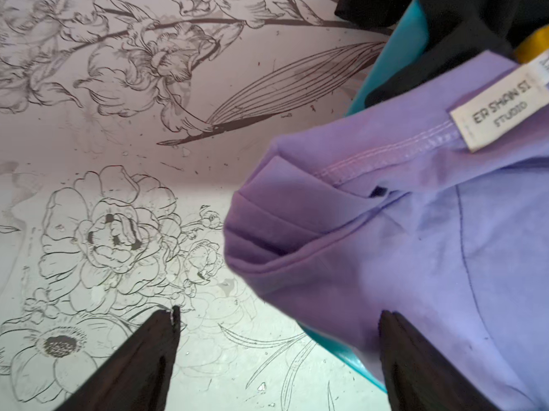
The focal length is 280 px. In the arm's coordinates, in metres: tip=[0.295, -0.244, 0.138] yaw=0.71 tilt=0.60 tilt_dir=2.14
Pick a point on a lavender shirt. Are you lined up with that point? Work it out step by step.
Lavender shirt: at (523, 243)
Spot straight below the gripper: (277, 316)
Error right in the picture ≈ 0.095 m
Error up in the picture ≈ 0.024 m
Picture right, in the arm's axes = (cos(yaw), sin(yaw)) = (cos(0.71), sin(0.71)) = (0.758, 0.652)
Picture up, in the arm's axes = (-sin(yaw), cos(yaw)) = (-0.652, 0.758)
Move = error right × picture right + error up × picture up = 0.095 × (0.758, 0.652) + 0.024 × (-0.652, 0.758) = (0.056, 0.080) m
New position = tip + move = (0.295, -0.244) + (0.056, 0.080) = (0.351, -0.164) m
Length of the move = √(0.056² + 0.080²) = 0.098 m
Lined up (within 0.02 m)? 0.098 ≥ 0.02, so no
